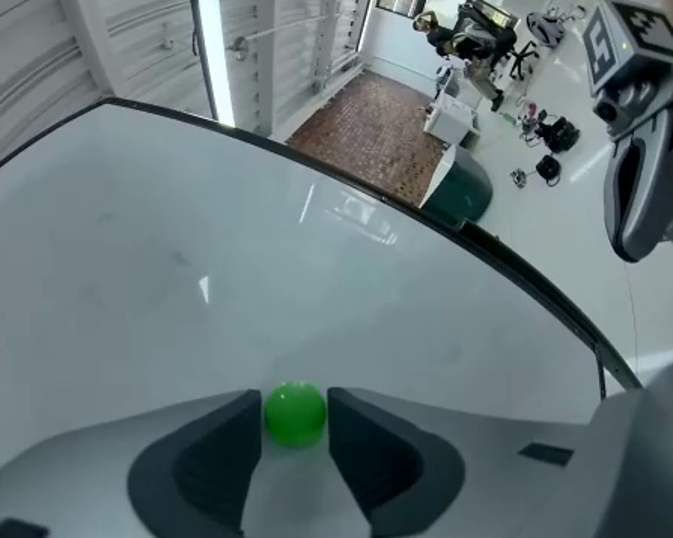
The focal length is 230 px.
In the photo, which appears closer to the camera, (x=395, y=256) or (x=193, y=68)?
(x=395, y=256)

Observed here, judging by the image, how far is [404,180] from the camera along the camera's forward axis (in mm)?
3465

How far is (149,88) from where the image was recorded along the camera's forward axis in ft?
3.37

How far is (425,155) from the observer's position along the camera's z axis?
389.2cm

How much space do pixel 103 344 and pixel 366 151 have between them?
13.271 feet

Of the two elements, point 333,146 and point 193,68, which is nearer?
point 193,68

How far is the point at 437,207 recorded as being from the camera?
117.28 inches

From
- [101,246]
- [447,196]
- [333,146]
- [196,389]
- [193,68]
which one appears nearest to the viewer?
[196,389]

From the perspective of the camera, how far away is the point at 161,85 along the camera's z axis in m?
1.11

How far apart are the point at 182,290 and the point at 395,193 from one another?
137.05 inches

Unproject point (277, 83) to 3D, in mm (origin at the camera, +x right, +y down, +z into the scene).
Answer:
(-816, -2940, 2923)

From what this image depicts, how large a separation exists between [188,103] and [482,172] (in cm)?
367.6

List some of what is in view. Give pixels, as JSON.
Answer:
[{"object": "magnet", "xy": [295, 415]}]

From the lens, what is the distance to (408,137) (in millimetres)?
4019

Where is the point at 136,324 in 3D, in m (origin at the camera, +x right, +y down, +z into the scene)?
(-0.133, 0.038, 0.115)

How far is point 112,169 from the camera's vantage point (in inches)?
6.17

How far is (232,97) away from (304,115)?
161.8 centimetres

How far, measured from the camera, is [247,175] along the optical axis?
8.30 inches
